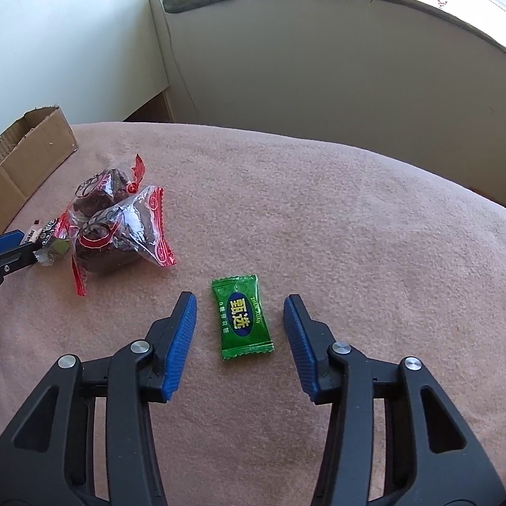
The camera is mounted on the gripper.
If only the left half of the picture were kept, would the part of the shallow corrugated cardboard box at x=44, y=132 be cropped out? no
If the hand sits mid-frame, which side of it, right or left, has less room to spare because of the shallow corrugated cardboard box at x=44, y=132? left
